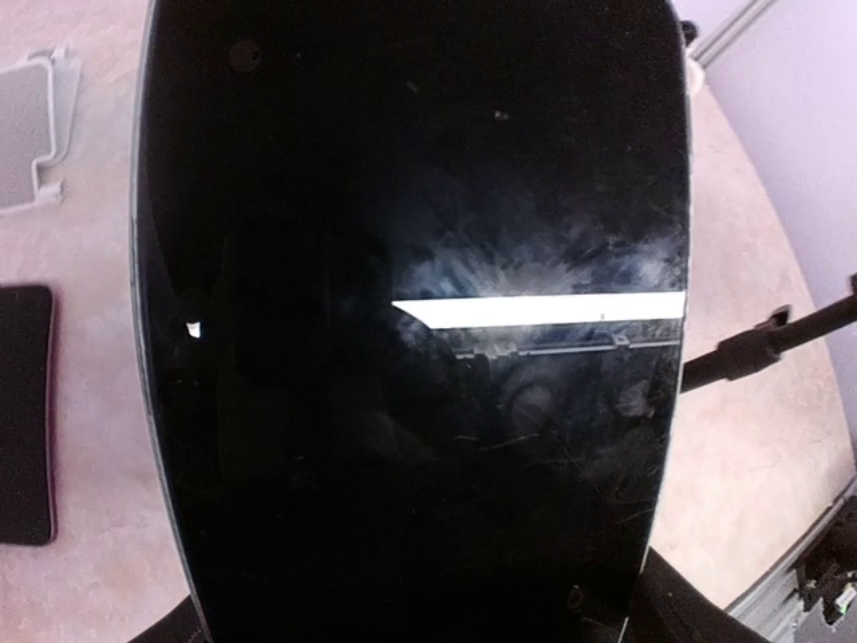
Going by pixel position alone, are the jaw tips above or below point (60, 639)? Above
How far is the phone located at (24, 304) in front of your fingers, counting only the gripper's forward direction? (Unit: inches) ~4.9 in
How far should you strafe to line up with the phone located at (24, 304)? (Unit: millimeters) Left 232 mm
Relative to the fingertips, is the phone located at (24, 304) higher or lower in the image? Higher
